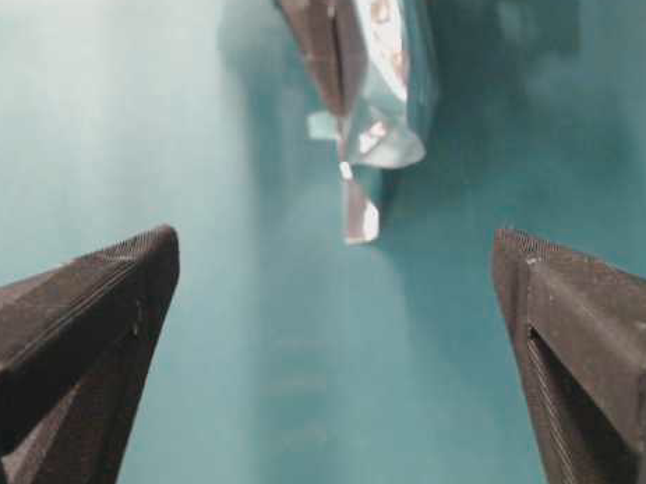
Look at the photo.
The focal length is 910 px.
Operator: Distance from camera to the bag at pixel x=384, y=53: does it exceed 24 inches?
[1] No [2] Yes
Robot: [1] No
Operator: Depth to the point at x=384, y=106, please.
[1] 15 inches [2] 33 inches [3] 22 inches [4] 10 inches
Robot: [4] 10 inches
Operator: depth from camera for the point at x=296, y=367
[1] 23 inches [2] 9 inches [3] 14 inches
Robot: [3] 14 inches
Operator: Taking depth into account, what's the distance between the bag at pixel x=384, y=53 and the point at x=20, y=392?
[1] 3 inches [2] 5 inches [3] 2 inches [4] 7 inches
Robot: [4] 7 inches
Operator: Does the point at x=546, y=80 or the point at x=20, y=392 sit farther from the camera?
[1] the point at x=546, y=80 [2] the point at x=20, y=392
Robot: [1] the point at x=546, y=80
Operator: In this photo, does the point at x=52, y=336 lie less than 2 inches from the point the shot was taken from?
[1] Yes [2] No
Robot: [2] No
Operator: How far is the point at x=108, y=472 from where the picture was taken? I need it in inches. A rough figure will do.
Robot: 5 inches.
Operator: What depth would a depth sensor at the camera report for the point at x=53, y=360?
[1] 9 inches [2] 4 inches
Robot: [2] 4 inches
